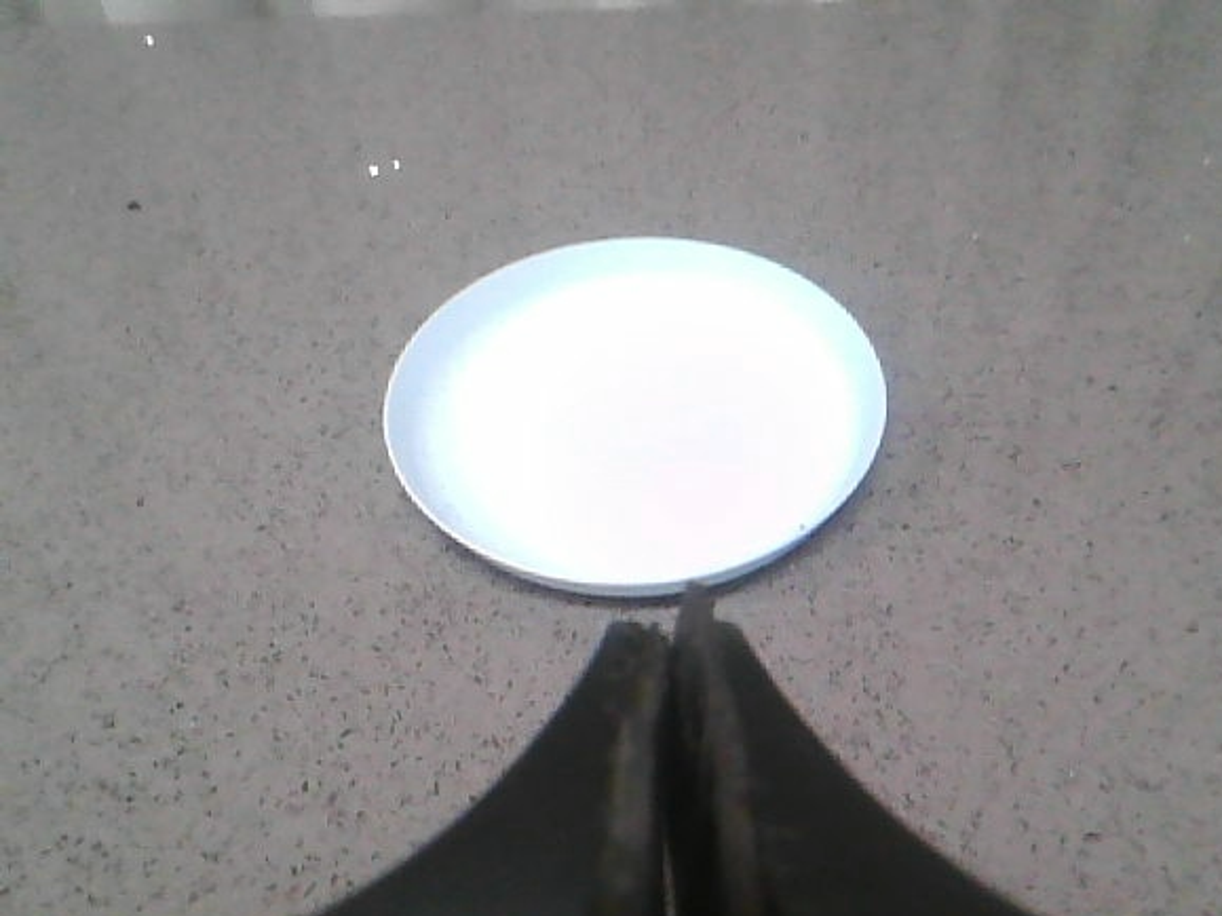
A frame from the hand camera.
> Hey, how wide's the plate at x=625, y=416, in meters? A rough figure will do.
0.18 m
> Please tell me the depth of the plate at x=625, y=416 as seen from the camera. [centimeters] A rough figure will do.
40 cm
